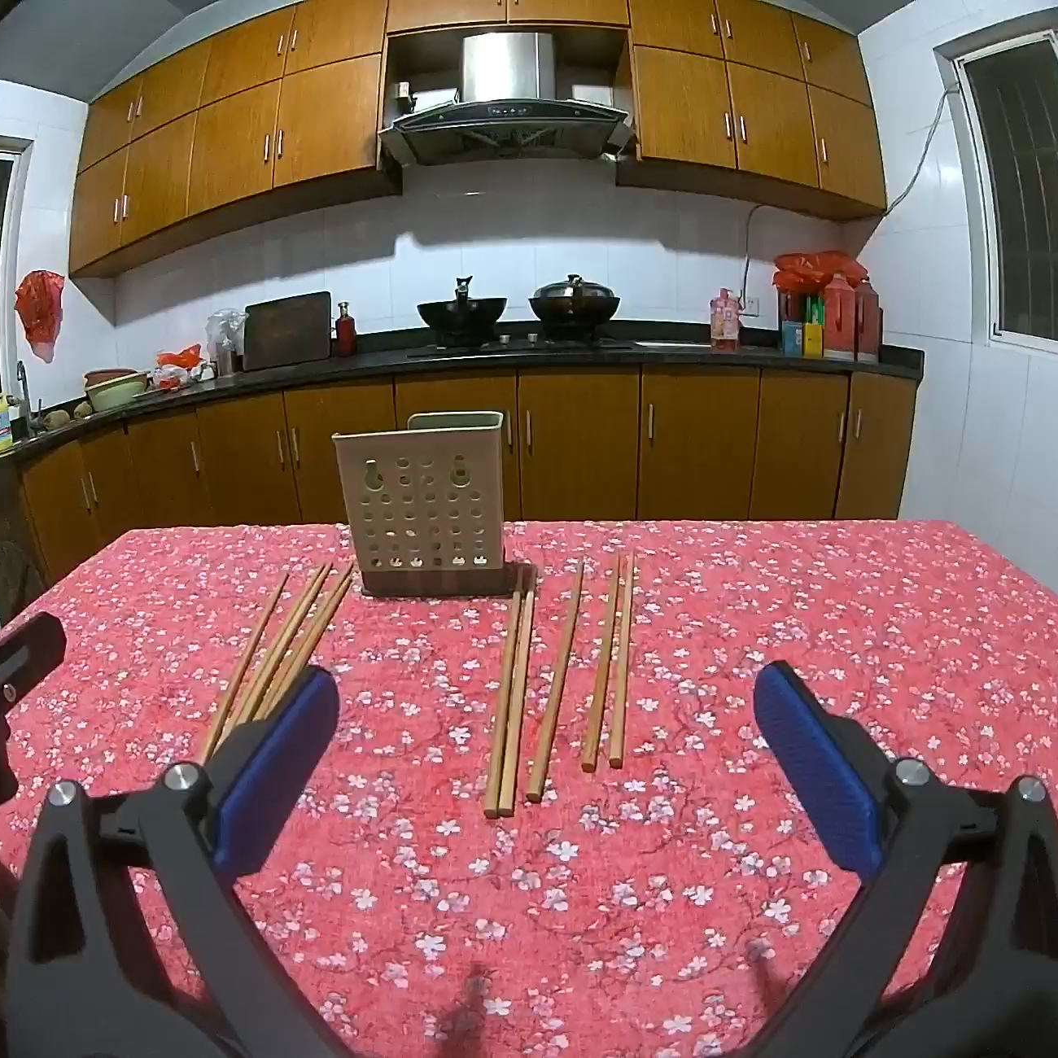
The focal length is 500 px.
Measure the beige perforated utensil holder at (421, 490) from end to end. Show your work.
Real span ~ 15.9 cm
Opposite edges: (417, 414), (429, 595)
Apparent span = sqrt((429 - 417)**2 + (595 - 414)**2) = 181 px
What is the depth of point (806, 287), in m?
1.745
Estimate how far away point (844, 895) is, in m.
0.154
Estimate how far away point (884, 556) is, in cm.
47.8
